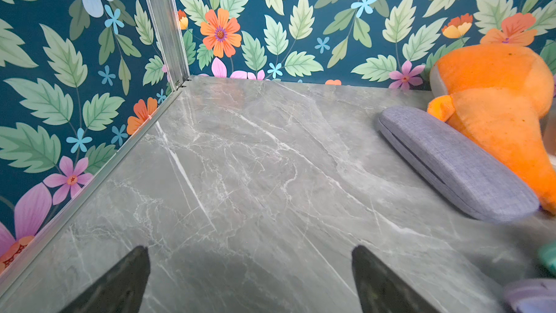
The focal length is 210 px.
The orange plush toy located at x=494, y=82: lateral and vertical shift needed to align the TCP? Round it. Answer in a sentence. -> The alignment correction needed for the orange plush toy located at x=494, y=82 in the gripper frame is 29cm to the right and 3cm up.
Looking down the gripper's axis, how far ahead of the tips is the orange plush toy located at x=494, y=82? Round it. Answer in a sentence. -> Measured along the approach axis, the fingertips are short of the orange plush toy located at x=494, y=82 by 19cm.
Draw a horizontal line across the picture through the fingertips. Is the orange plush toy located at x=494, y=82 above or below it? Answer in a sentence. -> The orange plush toy located at x=494, y=82 appears above the fingertips in the picture.
